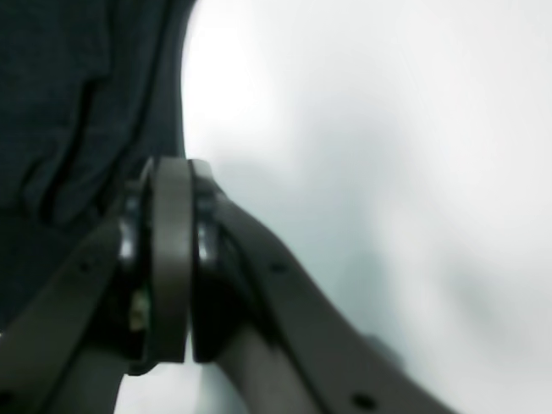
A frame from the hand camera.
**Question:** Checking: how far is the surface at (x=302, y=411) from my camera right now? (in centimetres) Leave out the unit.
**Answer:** 6.3

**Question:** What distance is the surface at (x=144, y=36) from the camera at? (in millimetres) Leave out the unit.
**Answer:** 185

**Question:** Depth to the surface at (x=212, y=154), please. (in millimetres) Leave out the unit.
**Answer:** 186

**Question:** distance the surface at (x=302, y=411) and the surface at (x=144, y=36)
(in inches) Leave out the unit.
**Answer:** 6.5

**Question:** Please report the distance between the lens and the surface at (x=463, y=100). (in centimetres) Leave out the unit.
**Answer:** 18.5

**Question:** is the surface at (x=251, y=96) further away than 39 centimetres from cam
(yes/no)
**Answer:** No

